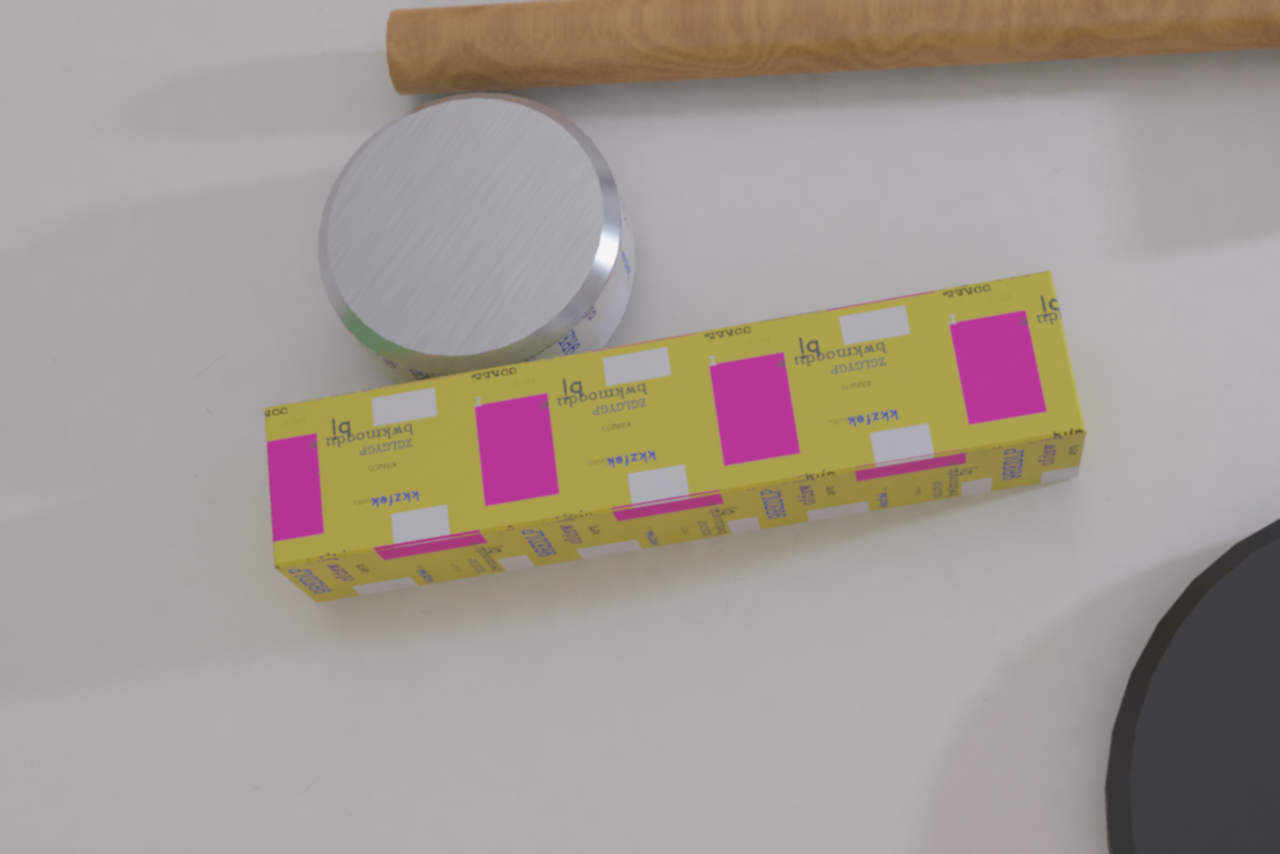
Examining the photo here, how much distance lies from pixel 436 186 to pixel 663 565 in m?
0.121

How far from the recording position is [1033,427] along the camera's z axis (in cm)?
49.7

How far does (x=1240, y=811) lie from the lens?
0.479 metres

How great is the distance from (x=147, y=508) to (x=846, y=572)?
0.199 metres

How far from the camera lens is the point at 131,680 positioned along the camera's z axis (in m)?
0.551

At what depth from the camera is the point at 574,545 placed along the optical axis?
1.738 feet

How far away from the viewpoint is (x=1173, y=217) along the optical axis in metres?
0.551

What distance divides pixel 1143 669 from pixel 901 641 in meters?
0.063

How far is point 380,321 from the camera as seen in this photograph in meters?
0.537

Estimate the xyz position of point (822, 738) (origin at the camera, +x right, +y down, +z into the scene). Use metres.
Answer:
(0.047, 0.081, 0.517)

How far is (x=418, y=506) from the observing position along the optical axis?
1.687 ft

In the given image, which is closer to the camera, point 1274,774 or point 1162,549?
point 1274,774

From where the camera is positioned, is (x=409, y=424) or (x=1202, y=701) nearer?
(x=1202, y=701)

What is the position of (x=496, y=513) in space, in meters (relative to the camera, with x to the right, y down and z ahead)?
(-0.037, 0.022, 0.510)

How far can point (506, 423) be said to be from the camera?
518 mm

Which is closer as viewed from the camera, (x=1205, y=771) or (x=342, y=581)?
(x=1205, y=771)

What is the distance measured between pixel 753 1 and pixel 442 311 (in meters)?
0.127

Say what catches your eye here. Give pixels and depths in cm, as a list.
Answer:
- can [476,239]: 54.1 cm
